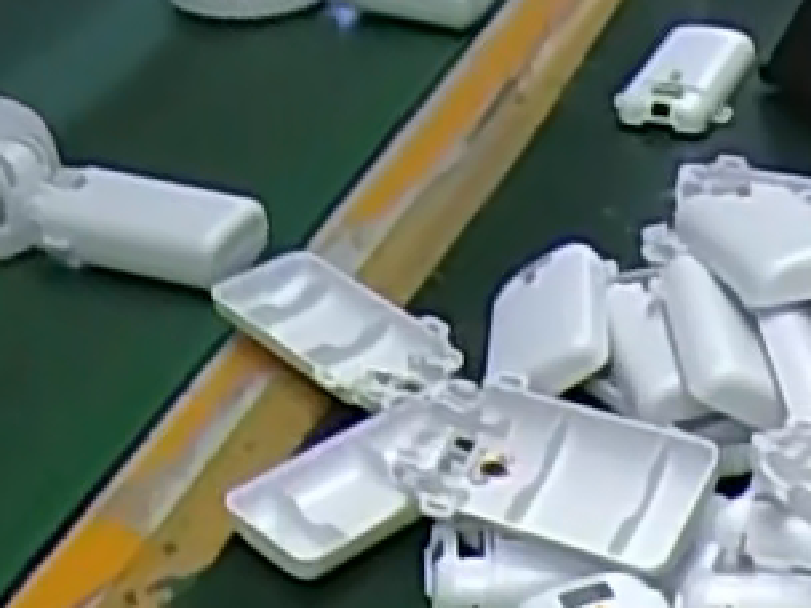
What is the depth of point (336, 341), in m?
0.56
